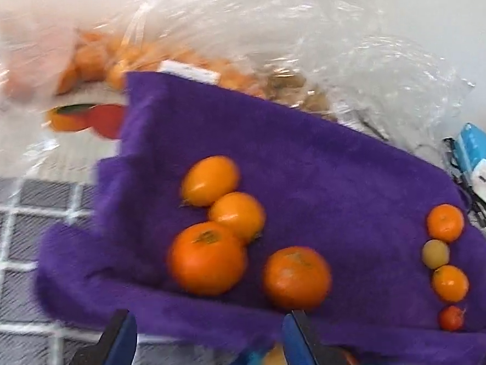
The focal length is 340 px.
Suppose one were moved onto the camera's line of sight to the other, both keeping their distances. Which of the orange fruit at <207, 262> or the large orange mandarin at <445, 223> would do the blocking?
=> The orange fruit.
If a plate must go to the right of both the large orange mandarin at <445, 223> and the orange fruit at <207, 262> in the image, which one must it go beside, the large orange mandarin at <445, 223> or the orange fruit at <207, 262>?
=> The large orange mandarin.
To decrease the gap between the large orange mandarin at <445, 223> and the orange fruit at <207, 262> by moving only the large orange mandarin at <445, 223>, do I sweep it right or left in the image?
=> Left.
